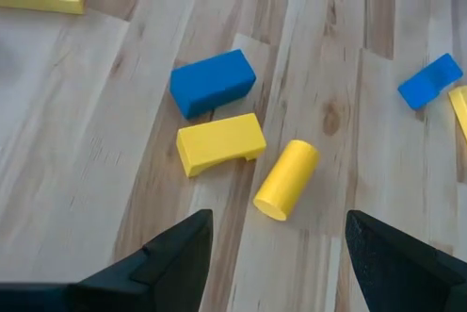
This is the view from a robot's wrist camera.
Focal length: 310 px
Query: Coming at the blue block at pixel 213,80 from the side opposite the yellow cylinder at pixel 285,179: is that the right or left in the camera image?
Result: left
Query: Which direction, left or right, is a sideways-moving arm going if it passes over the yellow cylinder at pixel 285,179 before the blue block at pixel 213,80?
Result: left
